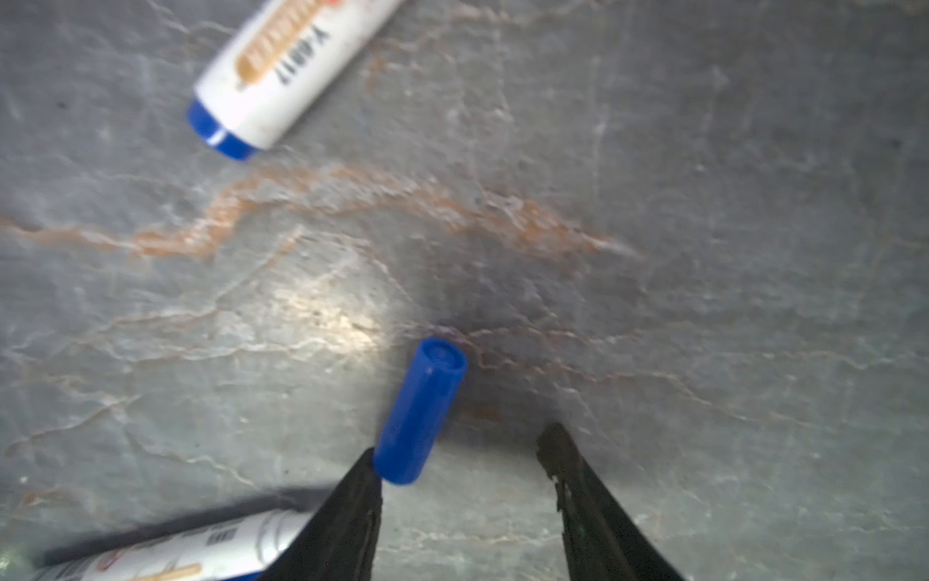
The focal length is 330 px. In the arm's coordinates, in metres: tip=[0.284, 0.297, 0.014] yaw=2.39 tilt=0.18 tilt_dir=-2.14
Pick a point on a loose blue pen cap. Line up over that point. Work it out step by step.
Loose blue pen cap: at (420, 409)
Where the gripper would land: (467, 459)
Gap right in the picture ~ -0.010 m
Gap up in the picture ~ 0.024 m
Picture right, in the arm's axes = (cos(yaw), sin(yaw)) = (cos(2.39), sin(2.39)) = (-0.731, 0.683)
Picture up, in the arm's axes = (-sin(yaw), cos(yaw)) = (-0.683, -0.731)
Move = gap right * picture right + gap up * picture up = -0.010 * (-0.731, 0.683) + 0.024 * (-0.683, -0.731) = (-0.009, -0.024) m
Goal = tip + move = (0.284, 0.297) + (-0.009, -0.024) = (0.275, 0.273) m
Length of the move = sqrt((-0.009)**2 + (-0.024)**2) = 0.026 m
Already lined up (within 0.02 m)? 0.026 >= 0.02, so no
